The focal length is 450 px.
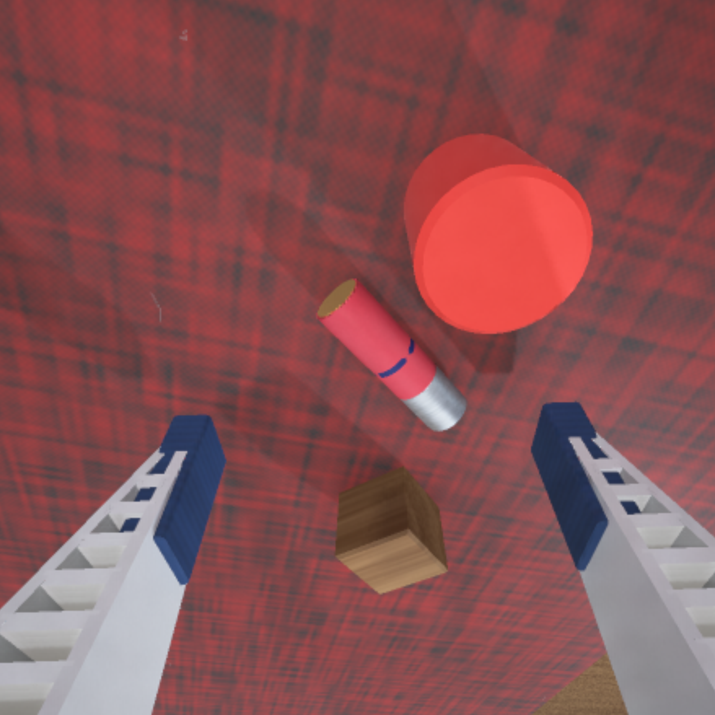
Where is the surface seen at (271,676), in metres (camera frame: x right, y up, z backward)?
(-0.050, -0.187, -0.263)

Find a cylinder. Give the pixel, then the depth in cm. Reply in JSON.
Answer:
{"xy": [494, 235], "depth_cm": 7.7}

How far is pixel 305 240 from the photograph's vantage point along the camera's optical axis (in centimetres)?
11.4

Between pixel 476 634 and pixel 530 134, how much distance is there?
236 mm

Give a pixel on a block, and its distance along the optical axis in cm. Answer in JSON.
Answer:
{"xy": [390, 531], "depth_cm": 14.0}

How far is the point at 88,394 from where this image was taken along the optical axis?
144 mm

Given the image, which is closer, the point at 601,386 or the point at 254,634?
the point at 601,386

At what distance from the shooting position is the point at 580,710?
200.7cm

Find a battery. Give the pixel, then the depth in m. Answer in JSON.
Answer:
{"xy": [391, 354], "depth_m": 0.116}

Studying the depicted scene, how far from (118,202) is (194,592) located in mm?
178

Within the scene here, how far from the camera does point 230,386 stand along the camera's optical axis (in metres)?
0.141

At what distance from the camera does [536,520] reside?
17.6 centimetres

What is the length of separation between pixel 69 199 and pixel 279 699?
1.006 ft

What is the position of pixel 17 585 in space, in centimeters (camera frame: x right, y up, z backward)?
(-15.4, -10.4, -20.9)

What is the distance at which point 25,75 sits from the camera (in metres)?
0.096

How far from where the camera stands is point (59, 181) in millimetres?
108

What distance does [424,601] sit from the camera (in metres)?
0.212

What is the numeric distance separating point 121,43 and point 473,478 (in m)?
0.156
